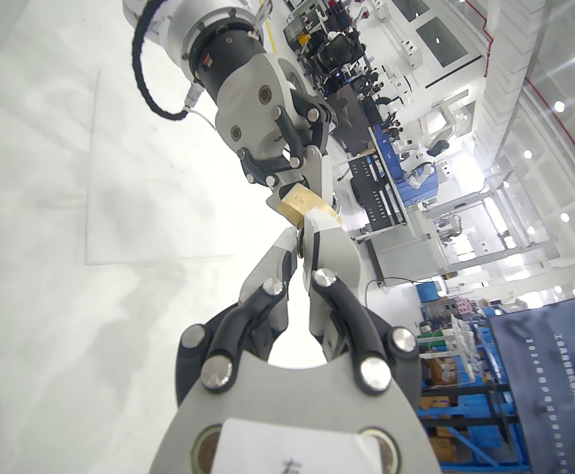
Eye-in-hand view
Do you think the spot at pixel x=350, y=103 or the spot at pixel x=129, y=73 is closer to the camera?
The spot at pixel x=129, y=73.
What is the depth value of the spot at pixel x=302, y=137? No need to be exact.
0.15 m.
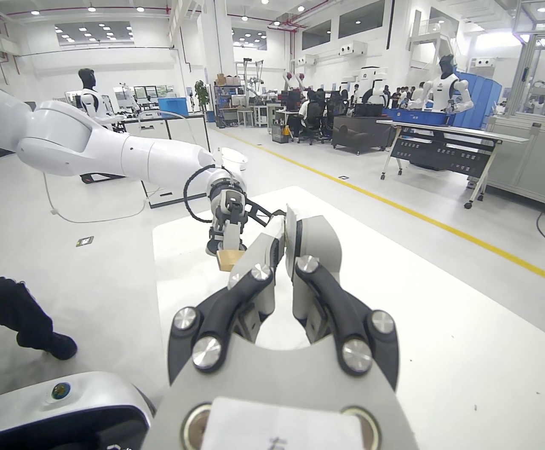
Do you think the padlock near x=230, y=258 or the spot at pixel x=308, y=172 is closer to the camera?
The padlock near x=230, y=258.
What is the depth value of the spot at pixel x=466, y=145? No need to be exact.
2.01 m.
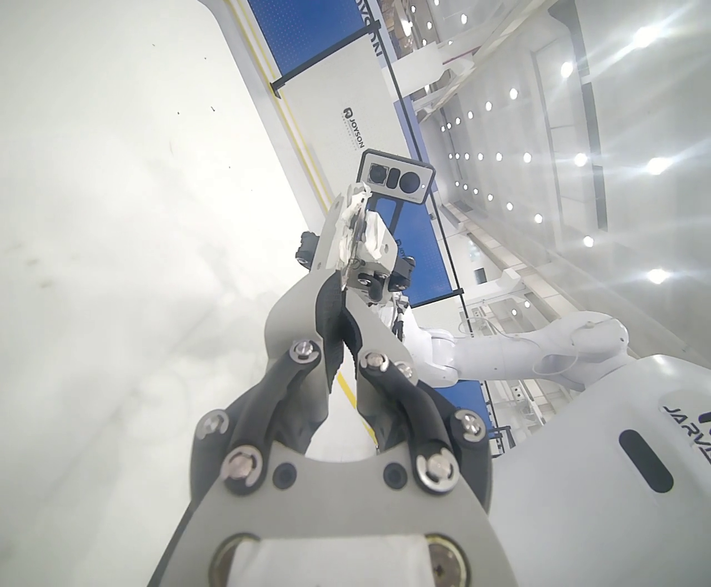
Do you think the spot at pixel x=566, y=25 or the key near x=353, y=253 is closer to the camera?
The key near x=353, y=253.
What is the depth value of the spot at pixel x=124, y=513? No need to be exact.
0.18 m.
